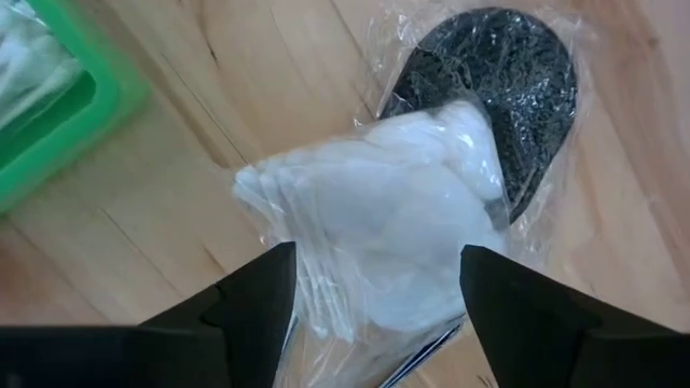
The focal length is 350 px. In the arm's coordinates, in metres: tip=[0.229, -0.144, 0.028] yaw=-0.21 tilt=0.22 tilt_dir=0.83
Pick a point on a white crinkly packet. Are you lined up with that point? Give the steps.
White crinkly packet: pixel (376, 233)
Going straight down, the gripper lands at: (374, 248)
Offset right in the image ~ 0.000 m
Offset up in the image ~ 0.005 m
Image right, in the arm's axes = (cos(yaw), sin(yaw)) = (cos(-0.21), sin(-0.21)) = (0.978, -0.208)
Image up, in the arm's axes = (-sin(yaw), cos(yaw)) = (0.208, 0.978)
Move = offset right * image right + offset up * image up = 0.000 * (0.978, -0.208) + 0.005 * (0.208, 0.978) = (0.001, 0.005) m
Goal = tip + move = (0.229, -0.144) + (0.001, 0.005) = (0.230, -0.139) m
Length of the move = sqrt(0.001**2 + 0.005**2) = 0.005 m
Lined up (within 0.02 m)? 0.005 < 0.02, so yes
